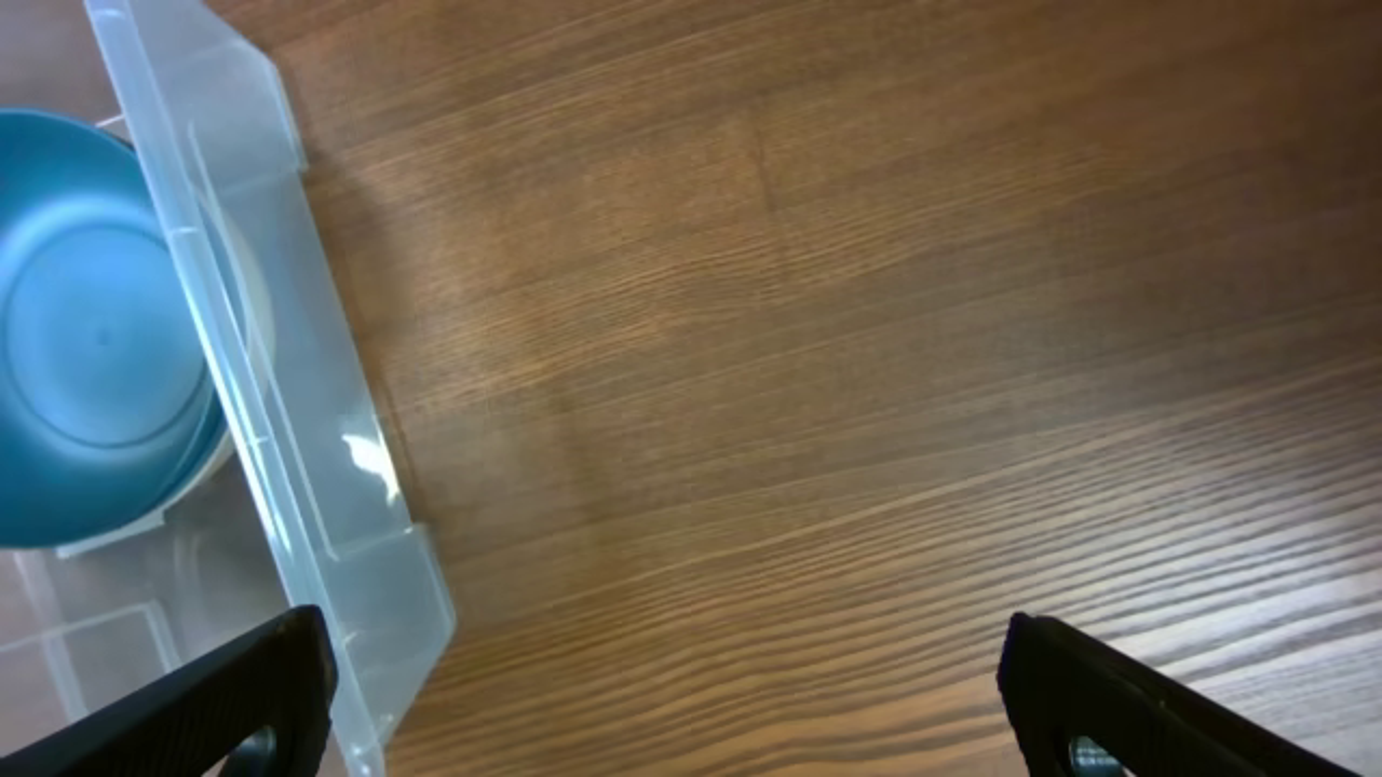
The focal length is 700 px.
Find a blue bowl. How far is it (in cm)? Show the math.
Position in the image: (109, 396)
Edges: (110, 139), (110, 529)
Span in the image = 529 − 139 = 390 px
True span ≈ 19.1 cm
Depth = focal length × true span ÷ span in the image = 700 × 19.1 ÷ 390 = 34.3 cm
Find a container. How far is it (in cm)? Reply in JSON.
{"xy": [204, 590], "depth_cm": 39.9}
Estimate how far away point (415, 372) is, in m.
0.38
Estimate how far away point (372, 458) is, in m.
0.37
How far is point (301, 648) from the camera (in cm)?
8.6
